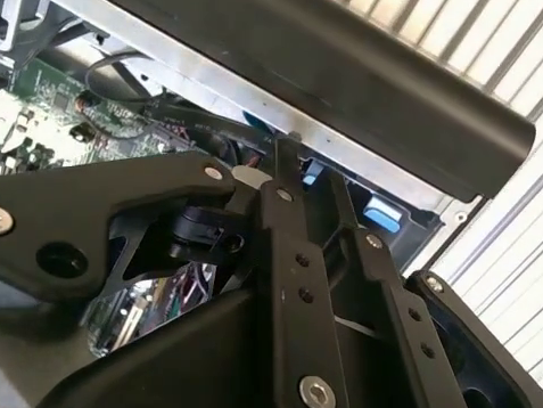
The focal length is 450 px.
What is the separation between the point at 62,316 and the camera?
0.069 m

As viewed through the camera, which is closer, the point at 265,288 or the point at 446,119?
the point at 265,288

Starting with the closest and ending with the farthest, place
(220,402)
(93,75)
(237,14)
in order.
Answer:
(220,402)
(237,14)
(93,75)

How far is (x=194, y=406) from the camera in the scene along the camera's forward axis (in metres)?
0.063

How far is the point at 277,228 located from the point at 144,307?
0.350 m

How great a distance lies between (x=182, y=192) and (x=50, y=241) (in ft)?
0.106

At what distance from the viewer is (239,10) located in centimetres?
15.9

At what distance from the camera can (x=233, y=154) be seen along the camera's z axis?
1.097 ft

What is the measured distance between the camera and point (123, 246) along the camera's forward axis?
0.093 m

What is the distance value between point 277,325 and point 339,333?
0.78 inches

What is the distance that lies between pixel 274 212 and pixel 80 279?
0.164 ft

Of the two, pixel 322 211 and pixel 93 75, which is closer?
pixel 322 211

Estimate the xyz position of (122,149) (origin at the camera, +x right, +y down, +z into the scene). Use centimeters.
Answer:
(-11.9, -4.3, 36.3)

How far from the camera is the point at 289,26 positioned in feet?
0.521

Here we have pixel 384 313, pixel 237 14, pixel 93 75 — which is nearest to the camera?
pixel 384 313

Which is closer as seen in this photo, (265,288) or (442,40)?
(265,288)

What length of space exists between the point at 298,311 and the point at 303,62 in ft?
0.362

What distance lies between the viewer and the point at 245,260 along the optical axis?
4.10 inches

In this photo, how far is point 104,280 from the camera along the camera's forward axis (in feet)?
0.231

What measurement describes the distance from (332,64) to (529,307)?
13.43 inches

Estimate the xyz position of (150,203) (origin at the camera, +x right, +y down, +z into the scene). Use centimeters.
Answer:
(-2.4, 0.0, 9.1)

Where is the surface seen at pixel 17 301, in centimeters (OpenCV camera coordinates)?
(-3.6, 1.4, 6.5)

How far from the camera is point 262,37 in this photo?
0.529ft
